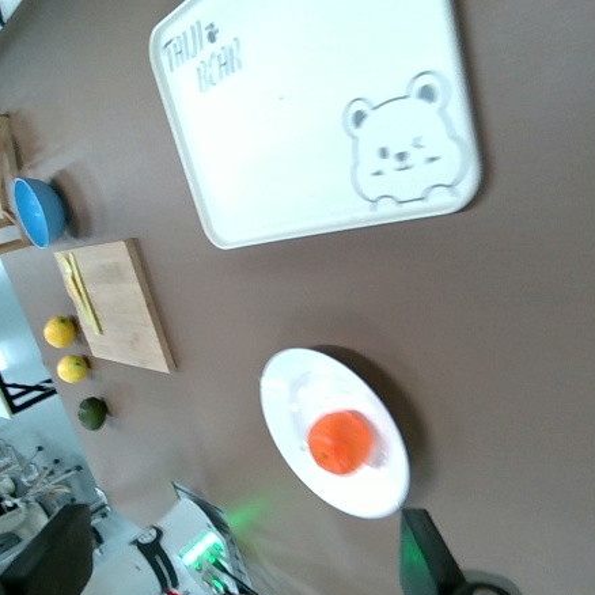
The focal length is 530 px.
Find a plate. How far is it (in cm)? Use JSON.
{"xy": [306, 383], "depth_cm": 65.8}
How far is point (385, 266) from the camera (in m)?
0.517
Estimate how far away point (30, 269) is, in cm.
129.5
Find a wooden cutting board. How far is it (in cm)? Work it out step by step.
Pixel: (110, 268)
Edge pixels: (95, 246), (131, 364)
Apparent size = sqrt((131 - 95)^2 + (364 - 246)^2) = 123 px
Physical size ≈ 23.5 cm
Distance = focal length * physical size / apparent size = 530 * 23.5 / 123 = 101.3 cm
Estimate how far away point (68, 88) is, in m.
0.826
